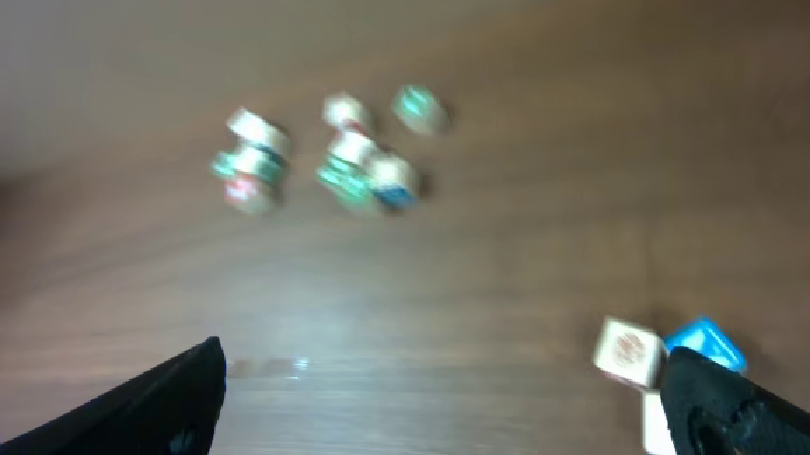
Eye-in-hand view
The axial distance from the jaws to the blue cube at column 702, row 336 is 13.1 centimetres.
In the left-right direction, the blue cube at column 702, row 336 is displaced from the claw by 14.6 centimetres right.
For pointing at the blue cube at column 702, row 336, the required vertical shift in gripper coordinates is down.
